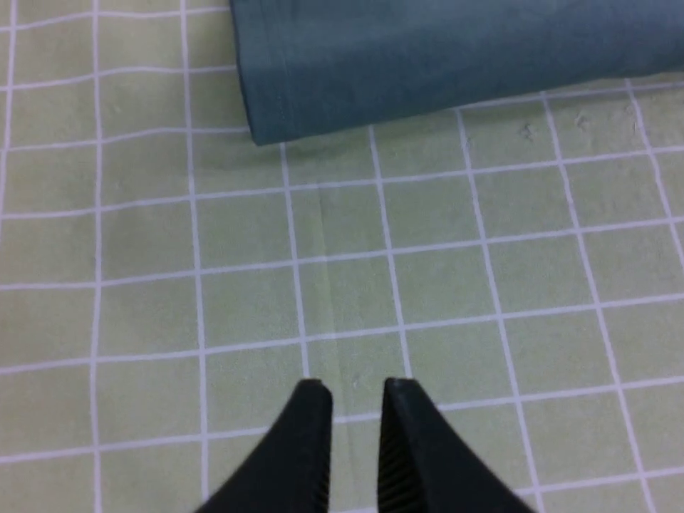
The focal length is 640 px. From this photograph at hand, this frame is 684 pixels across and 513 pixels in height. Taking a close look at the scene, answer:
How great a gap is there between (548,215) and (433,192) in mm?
59

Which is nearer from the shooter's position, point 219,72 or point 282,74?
point 282,74

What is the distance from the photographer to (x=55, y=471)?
0.919 ft

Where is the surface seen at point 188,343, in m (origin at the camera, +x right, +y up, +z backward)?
(-0.072, -0.041, -0.301)

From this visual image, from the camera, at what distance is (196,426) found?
288 millimetres

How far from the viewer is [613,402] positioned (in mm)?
295

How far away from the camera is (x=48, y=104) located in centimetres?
34.4

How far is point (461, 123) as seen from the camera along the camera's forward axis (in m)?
0.344

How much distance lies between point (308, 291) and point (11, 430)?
0.146m

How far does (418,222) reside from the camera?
32.4 centimetres

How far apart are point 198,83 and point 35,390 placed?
176 millimetres

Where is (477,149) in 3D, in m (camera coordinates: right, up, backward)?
(0.071, 0.056, -0.339)

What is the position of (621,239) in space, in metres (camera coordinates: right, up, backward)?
(0.140, 0.008, -0.323)

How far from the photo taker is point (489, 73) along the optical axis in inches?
12.26

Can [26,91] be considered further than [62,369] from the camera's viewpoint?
Yes

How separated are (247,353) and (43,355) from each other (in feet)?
0.306

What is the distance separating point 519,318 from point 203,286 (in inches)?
6.01

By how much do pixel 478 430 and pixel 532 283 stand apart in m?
0.076

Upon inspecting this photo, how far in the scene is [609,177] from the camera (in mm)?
334

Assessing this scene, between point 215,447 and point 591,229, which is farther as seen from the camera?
point 591,229

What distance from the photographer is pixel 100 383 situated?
0.963ft
